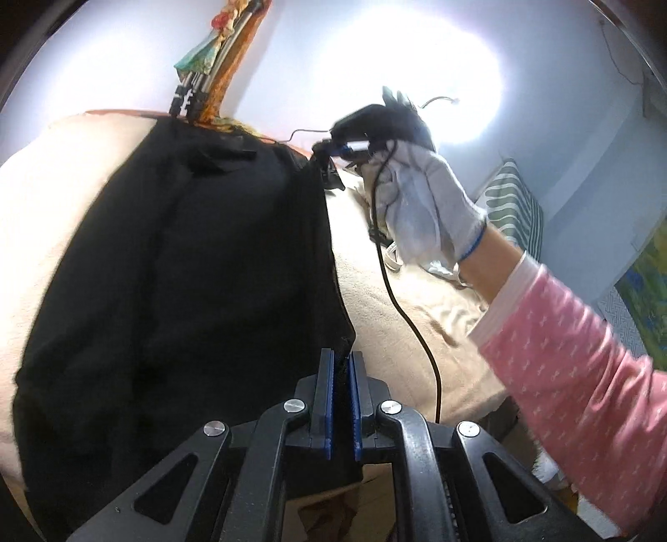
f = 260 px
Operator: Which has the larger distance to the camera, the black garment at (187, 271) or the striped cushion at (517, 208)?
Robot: The striped cushion.
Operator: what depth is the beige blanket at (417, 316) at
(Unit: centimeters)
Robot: 30.9 cm.
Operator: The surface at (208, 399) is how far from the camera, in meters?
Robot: 0.125 m.
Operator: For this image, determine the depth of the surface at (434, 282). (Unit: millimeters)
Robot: 413 mm.
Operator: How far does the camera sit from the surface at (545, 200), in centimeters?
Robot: 94.0 cm.
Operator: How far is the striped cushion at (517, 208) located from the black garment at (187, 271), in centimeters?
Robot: 99.2 cm.
